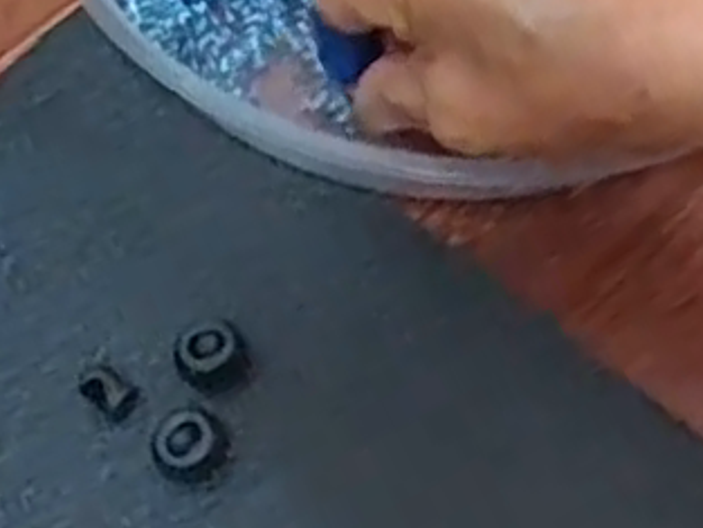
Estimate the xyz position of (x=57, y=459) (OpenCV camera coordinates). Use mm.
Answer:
(-74, 49, 313)

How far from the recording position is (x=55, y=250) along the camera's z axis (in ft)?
1.11

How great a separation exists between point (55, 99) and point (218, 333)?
3.77 inches

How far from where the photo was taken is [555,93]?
0.27 m

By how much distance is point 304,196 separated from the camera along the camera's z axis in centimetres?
33.7

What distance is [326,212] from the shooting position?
33.4cm

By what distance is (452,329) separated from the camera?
1.054 feet

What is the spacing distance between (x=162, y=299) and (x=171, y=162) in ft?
0.13

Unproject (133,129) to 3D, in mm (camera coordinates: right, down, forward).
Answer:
(-61, -38, 350)

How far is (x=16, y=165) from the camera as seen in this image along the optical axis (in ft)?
1.16

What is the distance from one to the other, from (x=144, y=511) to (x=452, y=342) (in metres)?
0.09

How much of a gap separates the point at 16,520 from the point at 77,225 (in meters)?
0.08

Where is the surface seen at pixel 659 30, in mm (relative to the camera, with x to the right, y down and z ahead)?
(63, -48, 257)

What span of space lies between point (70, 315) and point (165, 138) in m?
0.06

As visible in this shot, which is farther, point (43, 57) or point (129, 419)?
point (43, 57)

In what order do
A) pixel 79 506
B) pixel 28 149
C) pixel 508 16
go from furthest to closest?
1. pixel 28 149
2. pixel 79 506
3. pixel 508 16

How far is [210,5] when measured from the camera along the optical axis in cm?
35.9

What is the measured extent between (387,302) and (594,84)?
88 mm

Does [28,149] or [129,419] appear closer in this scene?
[129,419]

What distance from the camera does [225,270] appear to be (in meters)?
0.33

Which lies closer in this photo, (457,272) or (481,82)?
(481,82)

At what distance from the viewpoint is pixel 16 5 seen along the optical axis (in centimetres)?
39.2

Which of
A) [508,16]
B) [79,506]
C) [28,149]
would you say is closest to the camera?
[508,16]
